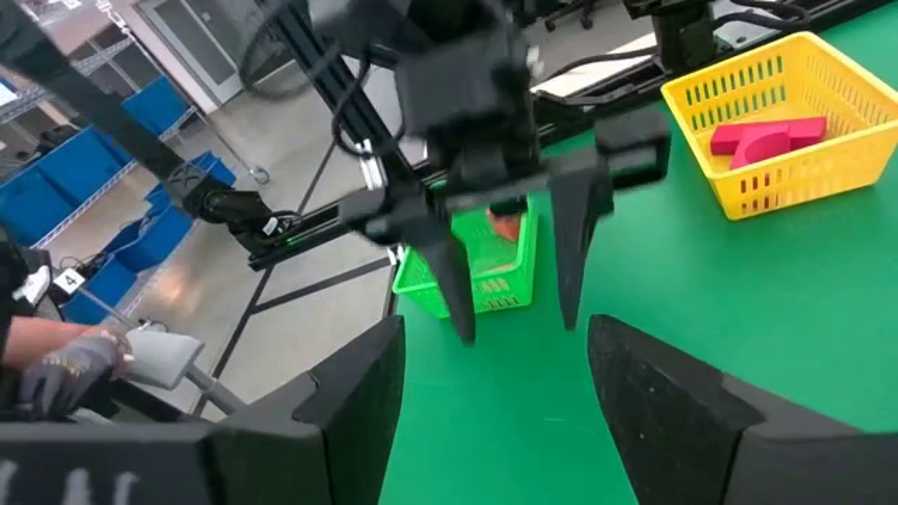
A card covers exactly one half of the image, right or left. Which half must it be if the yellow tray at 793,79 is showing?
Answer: Left.
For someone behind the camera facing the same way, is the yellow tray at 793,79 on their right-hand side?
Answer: Yes.
